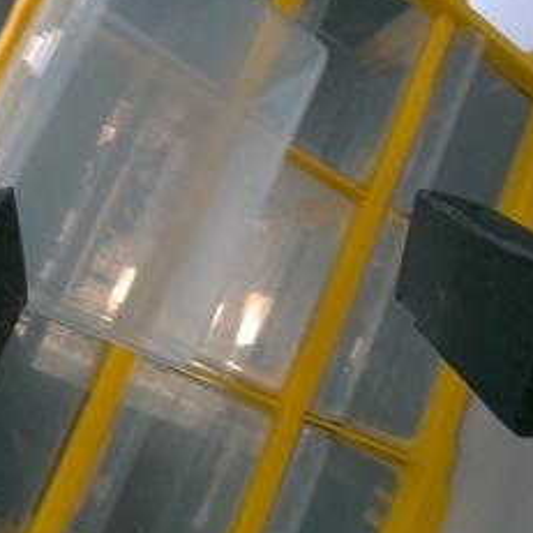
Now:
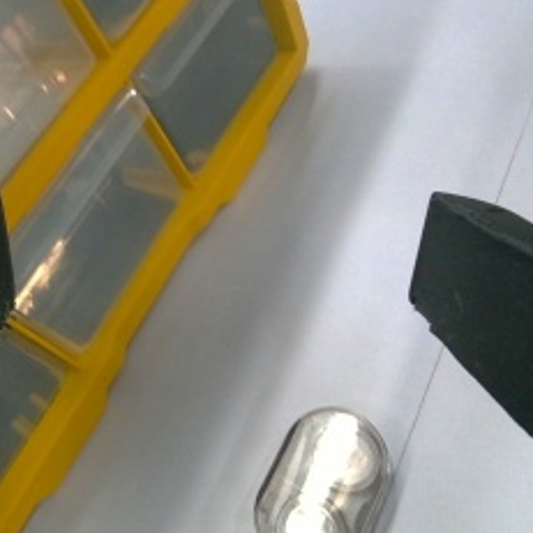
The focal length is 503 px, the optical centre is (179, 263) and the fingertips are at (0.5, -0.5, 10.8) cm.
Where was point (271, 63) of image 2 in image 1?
[529, 117]
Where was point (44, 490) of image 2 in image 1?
out of view
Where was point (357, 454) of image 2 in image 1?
out of view
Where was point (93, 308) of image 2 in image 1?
[409, 403]
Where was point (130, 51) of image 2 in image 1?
[381, 184]
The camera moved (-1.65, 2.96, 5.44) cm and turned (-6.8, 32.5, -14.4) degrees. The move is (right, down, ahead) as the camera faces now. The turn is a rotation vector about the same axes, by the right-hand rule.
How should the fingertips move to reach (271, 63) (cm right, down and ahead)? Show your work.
Same point in image 1: (529, 117)
Lens distortion: small
Corrected for the turn = (529, 117) rotated by (6.8, -32.5, 14.4) degrees = (233, 130)
Shift in y = 130 - 63 = 67 px
Pixels from centre = 130 - 263 = -133 px
Depth = (focal length * move down - pixels from centre * move ahead) / shift = (503 * 2.96 - (-133) * 5.44) / 67 = (1488.88 - (-723.52)) / 67 = 2212.4 / 67 = 33.0 cm
Right of the camera = (x - centre x) * depth / focal length = (271 - 179) * 33.0 / 503 = 6.0 cm
Down from the camera = (y - centre y) * depth / focal length = (63 - 263) * 33.0 / 503 = -13.1 cm
From the fingertips = (right, down, depth) - fingertips = (6.0, -13.1, 33.0) - (0.5, -0.5, 10.8) = (5.5, -12.6, 22.2) cm
Between the fingers? no
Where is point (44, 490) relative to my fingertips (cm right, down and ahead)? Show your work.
Same point in image 1: out of view, so can't triangulate
Depth by eye ~ 24.9 cm
Right of the camera = (x - centre x) * depth / focal length = (44 - 179) * 24.9 / 503 = -6.7 cm
Down from the camera = (y - centre y) * depth / focal length = (490 - 263) * 24.9 / 503 = 11.2 cm
From the fingertips = (right, down, depth) - fingertips = (-6.7, 11.2, 24.9) - (0.5, -0.5, 10.8) = (-7.2, 11.7, 14.1) cm
Between the fingers? no
